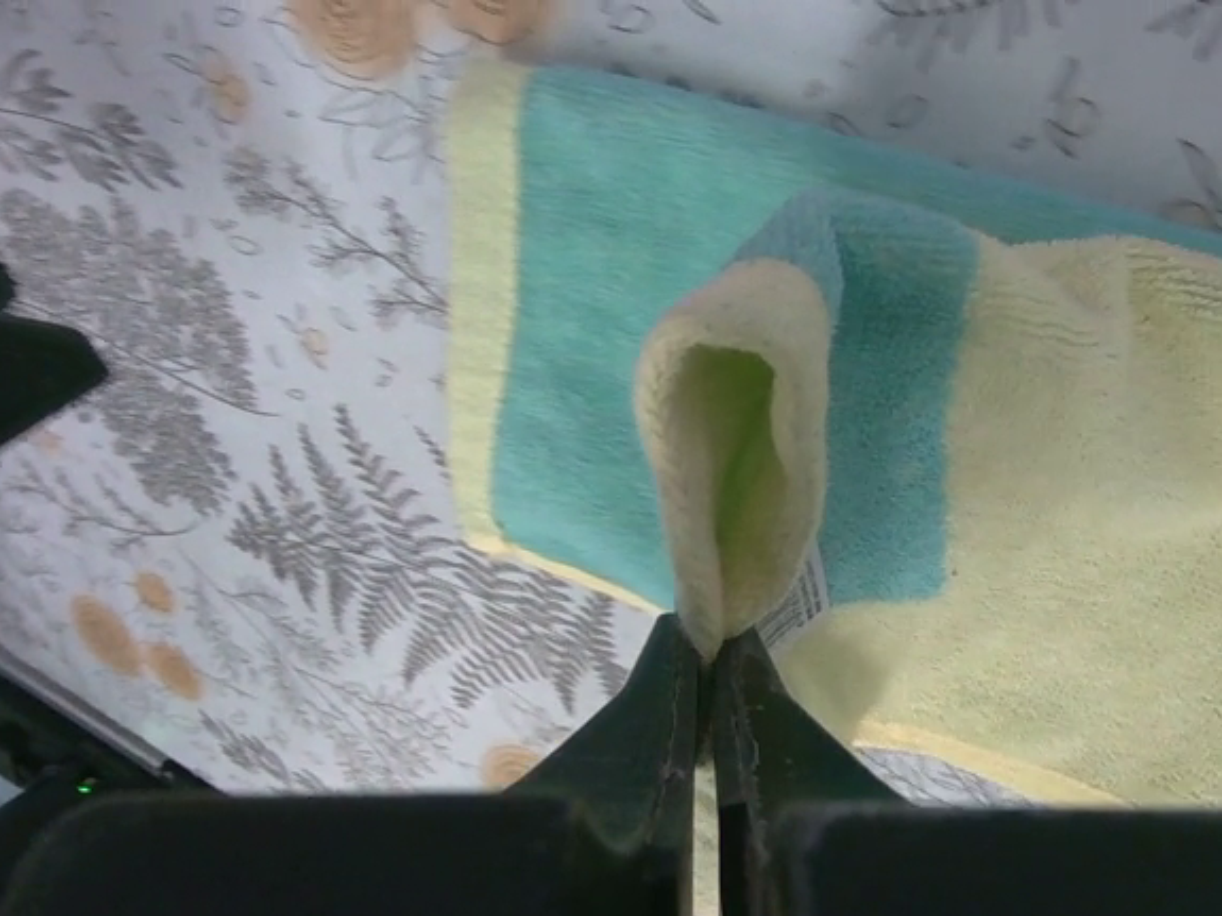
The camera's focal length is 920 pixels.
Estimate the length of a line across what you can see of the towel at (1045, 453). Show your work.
Real size ≈ 11.9 cm
Endpoints: (959, 763), (1113, 212)
Apparent size = sqrt((1113 - 959)^2 + (763 - 212)^2) = 572 px
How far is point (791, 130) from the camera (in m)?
0.17
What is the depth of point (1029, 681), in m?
0.19
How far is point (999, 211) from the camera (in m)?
0.16
